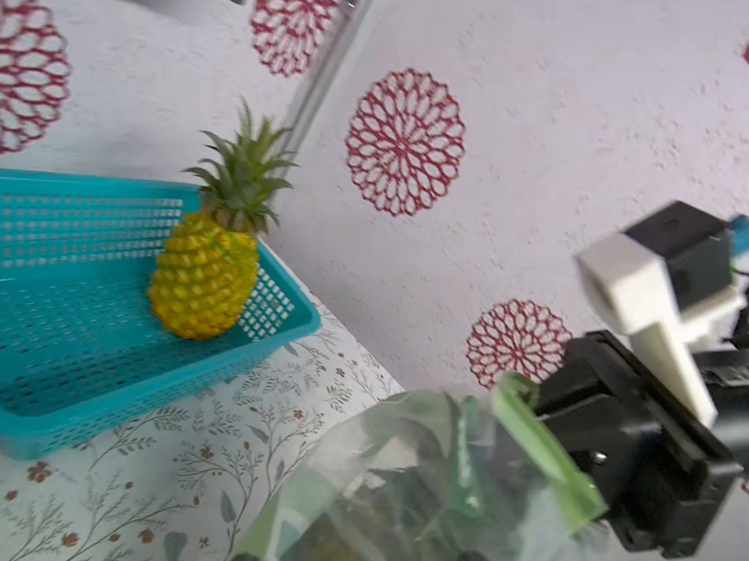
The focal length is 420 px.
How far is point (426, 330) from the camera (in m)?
0.76
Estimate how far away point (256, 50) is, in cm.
56.8
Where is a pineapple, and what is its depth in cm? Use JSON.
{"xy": [207, 265], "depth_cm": 46.4}
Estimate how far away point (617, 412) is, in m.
0.20
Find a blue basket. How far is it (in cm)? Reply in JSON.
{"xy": [15, 259], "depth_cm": 43.6}
